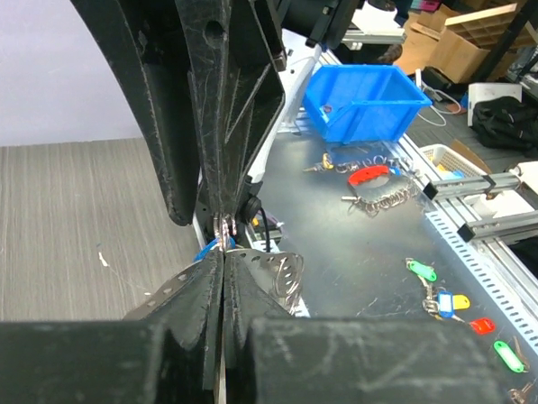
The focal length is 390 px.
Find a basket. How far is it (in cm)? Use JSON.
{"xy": [443, 157], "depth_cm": 177.3}
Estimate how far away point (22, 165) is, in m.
0.692
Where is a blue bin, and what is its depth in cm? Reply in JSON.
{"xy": [364, 110], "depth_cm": 82.0}
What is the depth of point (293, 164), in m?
0.813
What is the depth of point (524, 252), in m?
0.969
